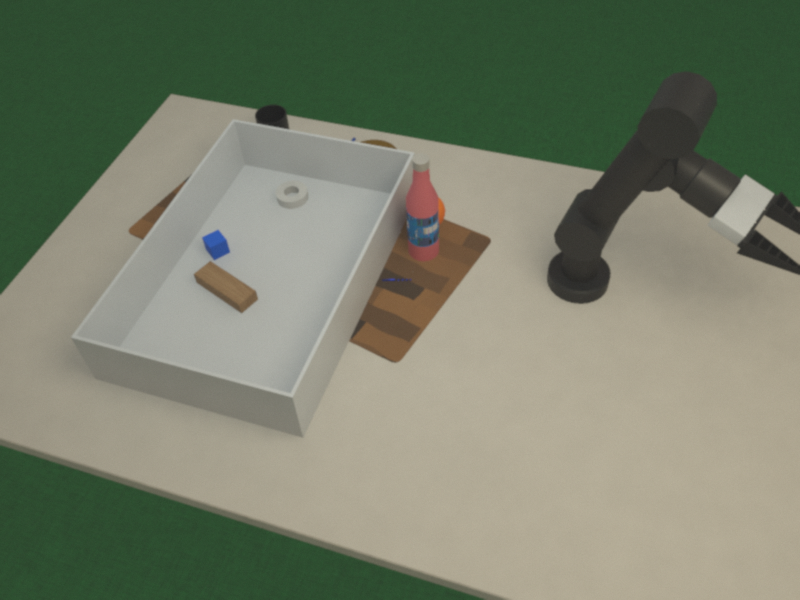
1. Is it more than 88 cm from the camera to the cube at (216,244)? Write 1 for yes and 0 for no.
1
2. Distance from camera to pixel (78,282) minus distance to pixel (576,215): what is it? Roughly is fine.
about 21 cm
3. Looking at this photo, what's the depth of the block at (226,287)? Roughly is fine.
about 151 cm
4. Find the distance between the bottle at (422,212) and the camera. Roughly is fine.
about 148 cm
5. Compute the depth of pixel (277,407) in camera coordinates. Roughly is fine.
about 128 cm
